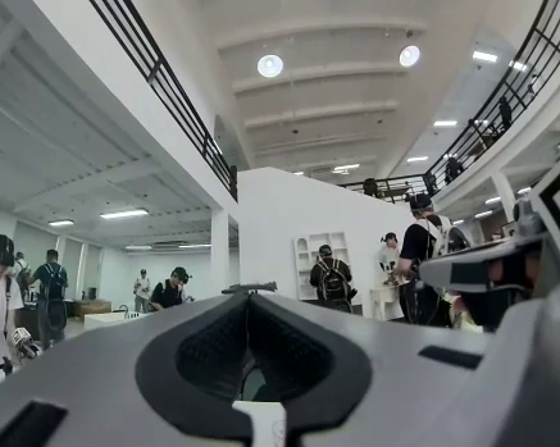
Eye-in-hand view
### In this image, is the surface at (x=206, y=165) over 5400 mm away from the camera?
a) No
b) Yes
a

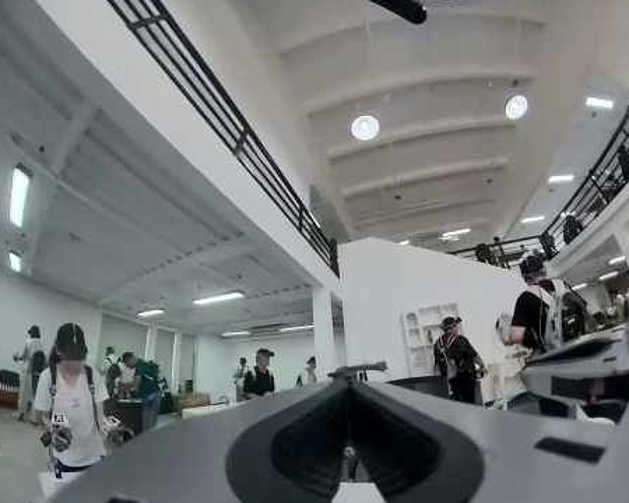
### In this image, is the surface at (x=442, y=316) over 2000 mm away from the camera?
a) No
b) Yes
b

